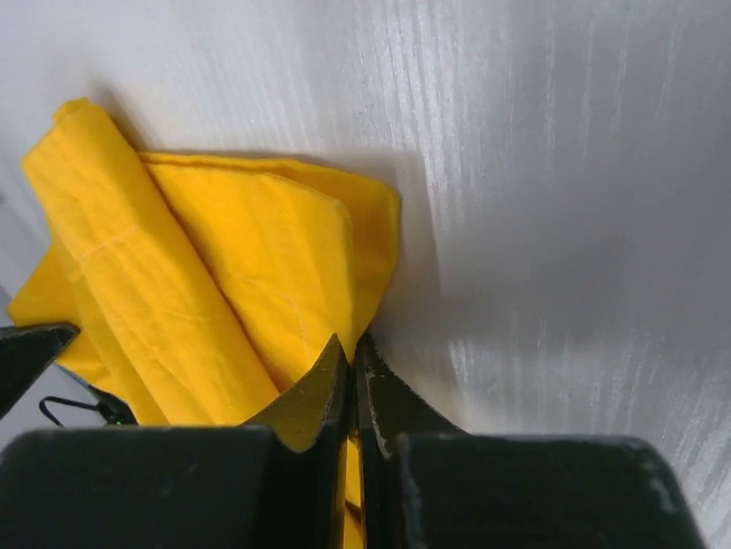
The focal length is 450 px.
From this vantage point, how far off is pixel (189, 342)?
approximately 6.9 in
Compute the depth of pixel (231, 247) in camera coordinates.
approximately 6.0 in
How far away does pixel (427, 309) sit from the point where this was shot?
approximately 4.5 in
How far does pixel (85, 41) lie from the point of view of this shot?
approximately 5.3 in
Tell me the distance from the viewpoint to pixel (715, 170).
approximately 2.5 in
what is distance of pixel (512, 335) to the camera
approximately 4.1 in
